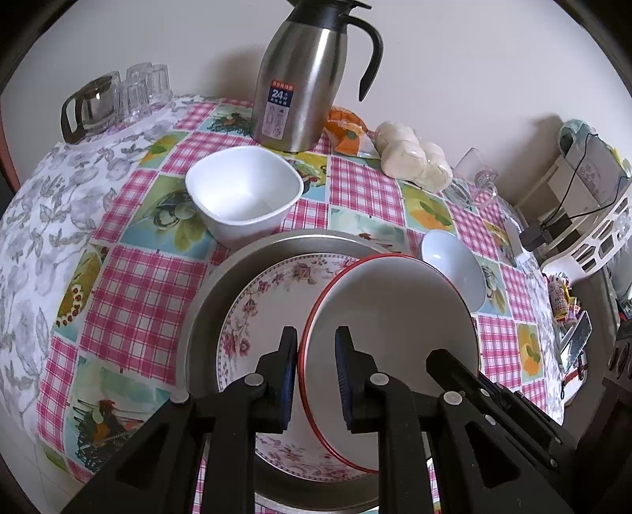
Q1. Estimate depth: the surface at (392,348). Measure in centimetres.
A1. The surface at (392,348) sits about 15.0 centimetres away.

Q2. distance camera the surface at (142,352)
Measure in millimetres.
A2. Estimated at 170 millimetres.

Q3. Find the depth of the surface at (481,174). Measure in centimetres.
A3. The surface at (481,174) sits about 36.5 centimetres away.

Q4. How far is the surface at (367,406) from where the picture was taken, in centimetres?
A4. Its depth is about 7.0 centimetres.

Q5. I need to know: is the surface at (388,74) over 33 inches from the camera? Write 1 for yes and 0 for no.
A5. 0

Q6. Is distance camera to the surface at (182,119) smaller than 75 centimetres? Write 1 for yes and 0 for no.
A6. 1

